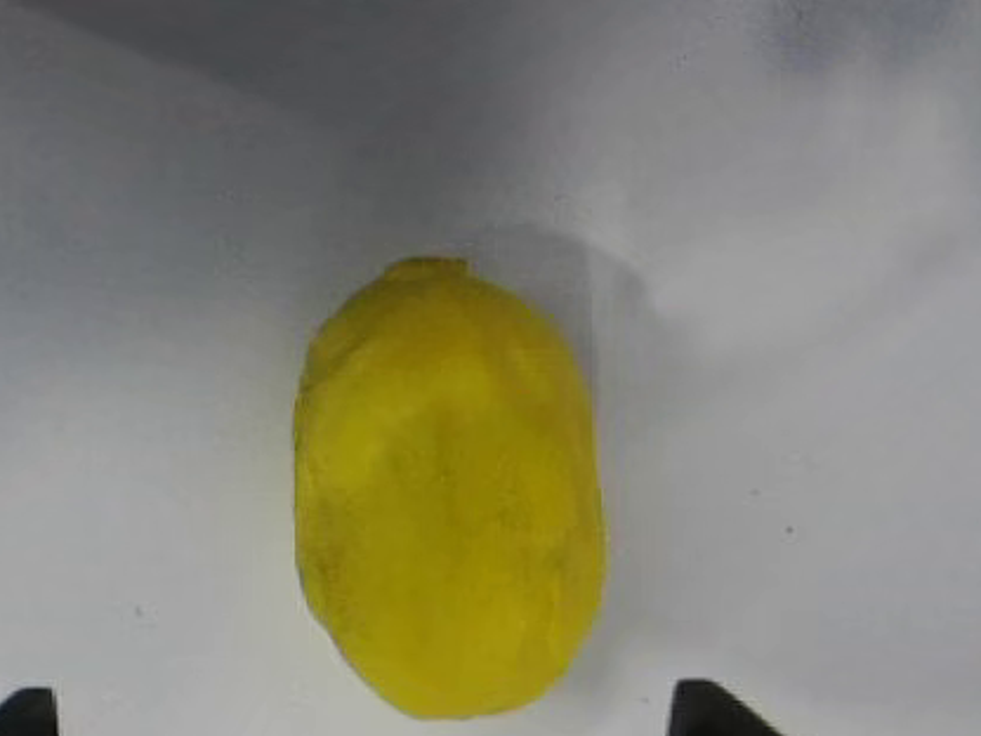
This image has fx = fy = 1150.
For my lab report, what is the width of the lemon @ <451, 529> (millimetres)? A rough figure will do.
46mm
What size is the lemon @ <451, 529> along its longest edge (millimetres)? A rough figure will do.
73mm
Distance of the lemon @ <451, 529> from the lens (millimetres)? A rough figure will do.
161mm
